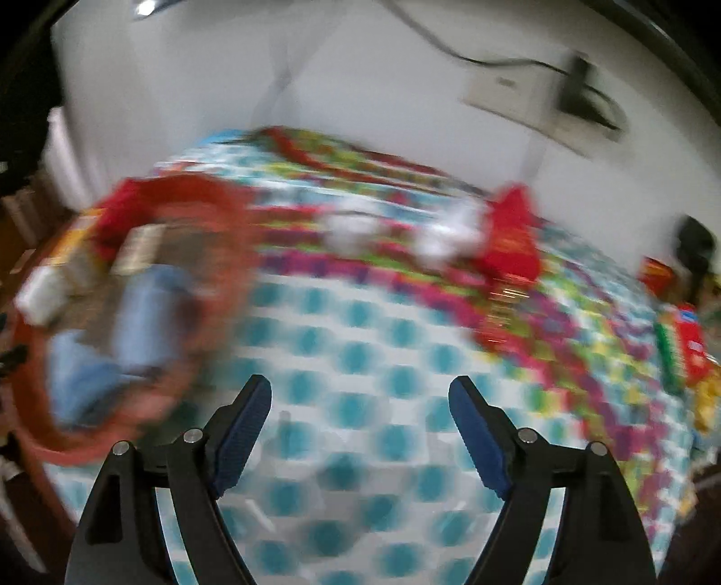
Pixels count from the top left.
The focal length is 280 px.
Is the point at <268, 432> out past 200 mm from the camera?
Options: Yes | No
No
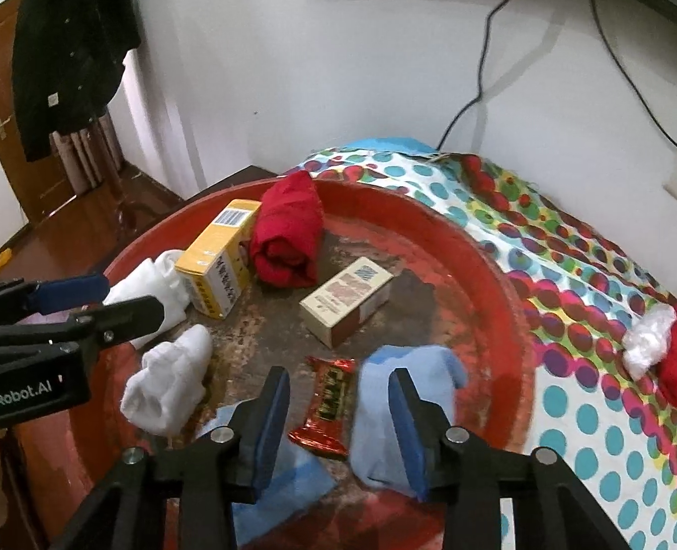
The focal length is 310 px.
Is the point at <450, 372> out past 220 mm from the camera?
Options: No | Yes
No
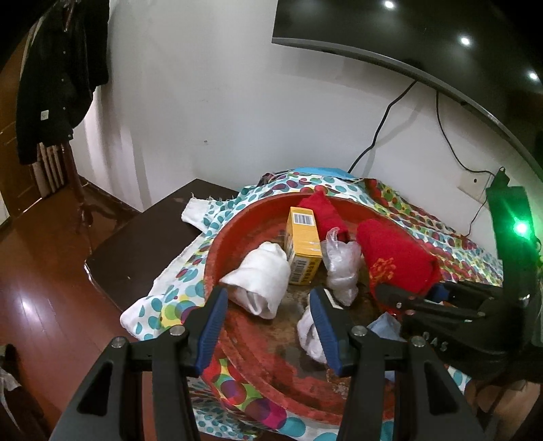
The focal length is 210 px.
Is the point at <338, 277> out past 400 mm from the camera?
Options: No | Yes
No
